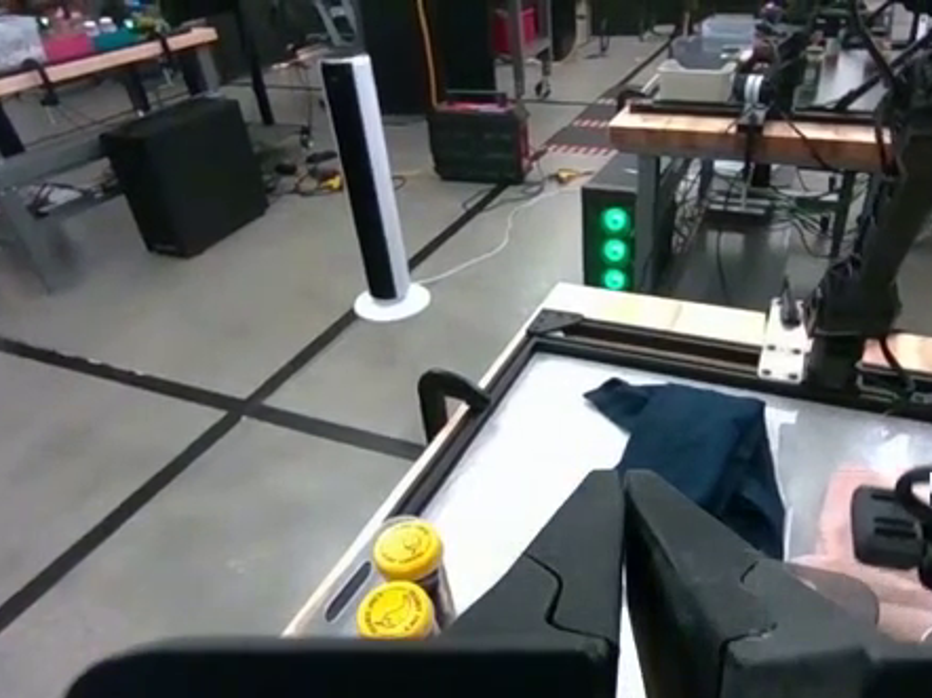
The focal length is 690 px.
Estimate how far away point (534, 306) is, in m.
2.780
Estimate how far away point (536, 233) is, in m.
3.377
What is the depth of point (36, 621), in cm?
164.7
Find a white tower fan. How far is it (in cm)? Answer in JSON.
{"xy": [374, 190], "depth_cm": 250.8}
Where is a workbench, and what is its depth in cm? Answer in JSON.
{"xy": [30, 64], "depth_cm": 283.9}
